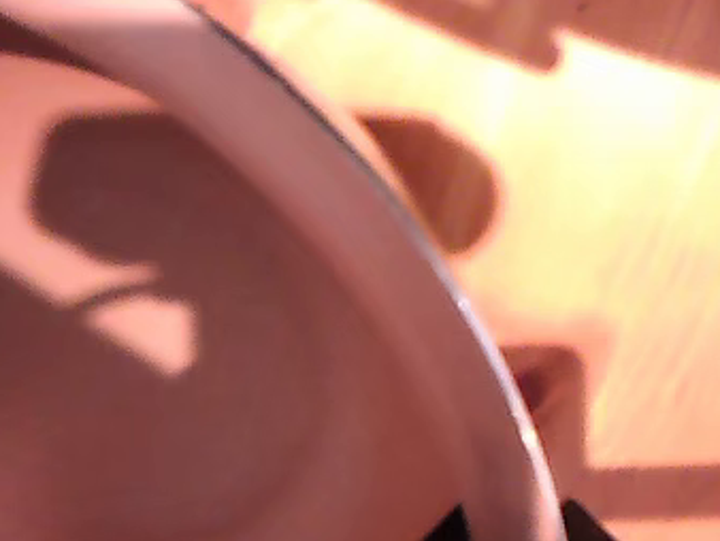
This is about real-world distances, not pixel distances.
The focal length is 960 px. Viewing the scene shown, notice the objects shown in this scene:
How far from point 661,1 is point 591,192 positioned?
0.039 metres

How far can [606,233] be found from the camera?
0.197 meters

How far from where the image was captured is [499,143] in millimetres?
193

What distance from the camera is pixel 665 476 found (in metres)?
0.212

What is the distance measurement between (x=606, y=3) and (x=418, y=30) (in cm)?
3.7

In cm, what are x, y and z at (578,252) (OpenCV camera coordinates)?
(4.6, -0.4, 19.8)

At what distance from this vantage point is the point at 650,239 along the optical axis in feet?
0.645

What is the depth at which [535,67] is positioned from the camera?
188 millimetres

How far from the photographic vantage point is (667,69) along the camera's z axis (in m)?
0.187

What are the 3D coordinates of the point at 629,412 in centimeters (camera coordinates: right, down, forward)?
(6.0, 3.2, 20.8)

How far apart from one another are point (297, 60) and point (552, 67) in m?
0.050

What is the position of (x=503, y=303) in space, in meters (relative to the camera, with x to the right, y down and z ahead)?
(0.030, 0.007, 0.203)

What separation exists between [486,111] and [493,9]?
0.76 inches

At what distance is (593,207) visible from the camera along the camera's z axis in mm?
196

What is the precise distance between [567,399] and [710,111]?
68 millimetres

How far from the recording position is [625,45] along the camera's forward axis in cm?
18.6

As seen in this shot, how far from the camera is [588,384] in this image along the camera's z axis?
207 mm
